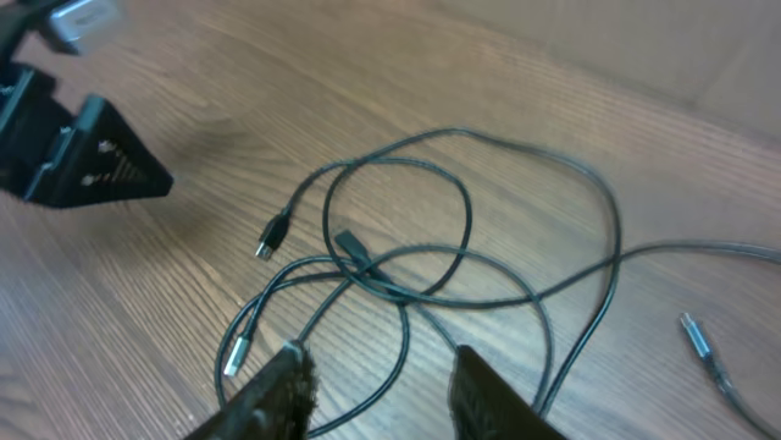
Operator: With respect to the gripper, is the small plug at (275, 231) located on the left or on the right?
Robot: left
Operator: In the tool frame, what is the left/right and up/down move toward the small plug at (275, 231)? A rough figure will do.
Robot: 10 cm to the left and 8 cm down
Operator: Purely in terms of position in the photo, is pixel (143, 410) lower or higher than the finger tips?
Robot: lower
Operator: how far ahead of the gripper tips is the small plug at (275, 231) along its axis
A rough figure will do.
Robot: approx. 24 cm
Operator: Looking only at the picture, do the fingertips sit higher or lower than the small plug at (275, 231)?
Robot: lower
